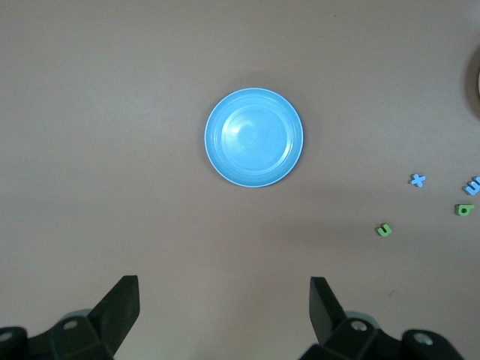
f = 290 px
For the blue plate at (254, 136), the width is 8 in.
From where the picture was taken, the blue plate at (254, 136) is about 24 in away.
